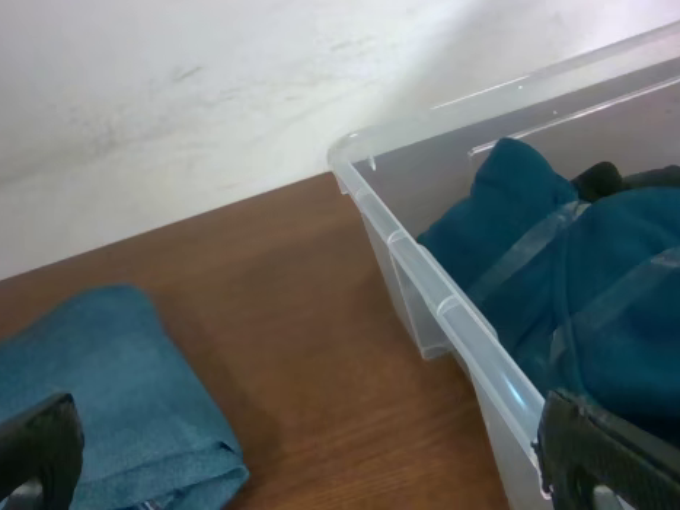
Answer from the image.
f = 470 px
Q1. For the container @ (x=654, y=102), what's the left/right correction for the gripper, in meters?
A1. right 0.242 m

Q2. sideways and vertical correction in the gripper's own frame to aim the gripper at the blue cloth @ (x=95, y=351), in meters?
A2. left 0.154 m and down 0.139 m

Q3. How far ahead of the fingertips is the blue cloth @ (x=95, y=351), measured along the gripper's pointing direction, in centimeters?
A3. about 19.5 cm

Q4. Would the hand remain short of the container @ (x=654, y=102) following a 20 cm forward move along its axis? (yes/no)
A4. yes

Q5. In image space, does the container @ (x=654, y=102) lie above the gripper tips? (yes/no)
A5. yes

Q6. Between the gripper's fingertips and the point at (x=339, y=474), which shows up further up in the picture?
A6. the gripper's fingertips

